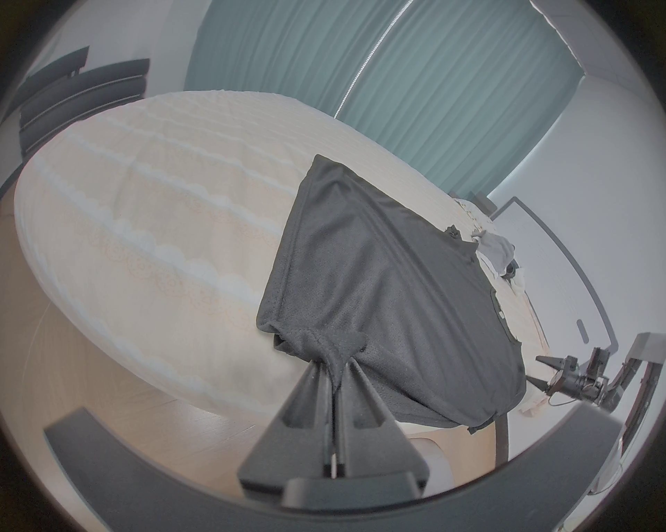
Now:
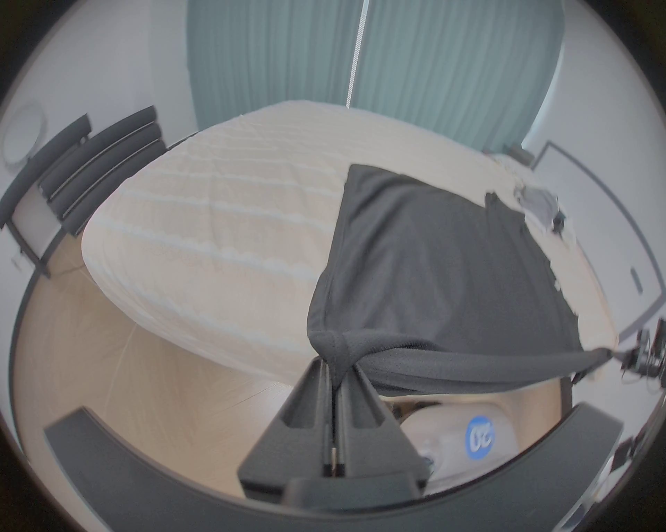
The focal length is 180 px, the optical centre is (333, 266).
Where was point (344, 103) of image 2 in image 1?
[332, 114]
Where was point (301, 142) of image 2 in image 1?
[268, 129]
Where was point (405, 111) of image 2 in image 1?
[386, 138]
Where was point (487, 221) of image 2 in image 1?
[445, 255]
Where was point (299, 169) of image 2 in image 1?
[252, 151]
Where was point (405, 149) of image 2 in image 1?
[376, 167]
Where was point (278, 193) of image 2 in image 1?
[214, 169]
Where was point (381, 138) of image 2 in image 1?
[355, 151]
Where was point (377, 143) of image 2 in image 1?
[349, 154]
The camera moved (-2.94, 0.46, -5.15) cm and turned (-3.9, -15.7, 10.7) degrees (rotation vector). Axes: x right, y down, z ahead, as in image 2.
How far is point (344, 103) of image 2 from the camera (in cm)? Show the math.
Same point in image 1: (332, 114)
Lens distortion: too large to triangulate
Estimated depth ≈ 118.8 cm
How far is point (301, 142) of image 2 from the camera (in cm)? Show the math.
Same point in image 1: (268, 129)
Lens distortion: too large to triangulate
Estimated depth ≈ 40.2 cm
